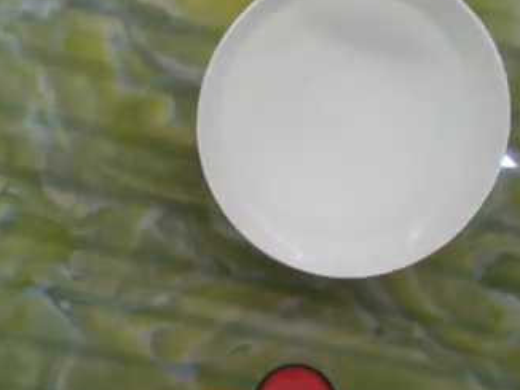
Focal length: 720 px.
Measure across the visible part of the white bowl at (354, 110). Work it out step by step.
Physical span ≈ 18.2 cm
Edges: (198, 125), (509, 125)
Apparent span = 509 - 198 = 311 px
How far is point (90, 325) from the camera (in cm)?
52.0
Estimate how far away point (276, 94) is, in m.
0.46
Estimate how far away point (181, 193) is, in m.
0.50
